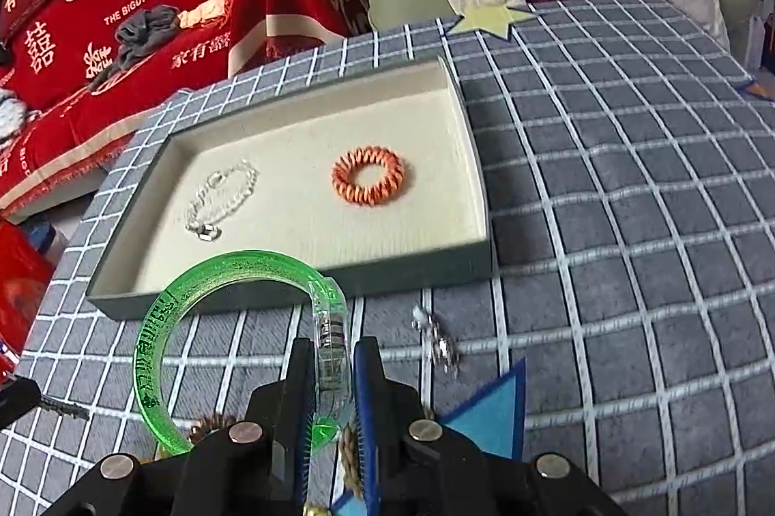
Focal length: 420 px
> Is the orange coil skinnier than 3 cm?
No.
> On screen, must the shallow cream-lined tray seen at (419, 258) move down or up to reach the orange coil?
up
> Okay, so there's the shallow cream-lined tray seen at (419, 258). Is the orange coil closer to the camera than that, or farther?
farther
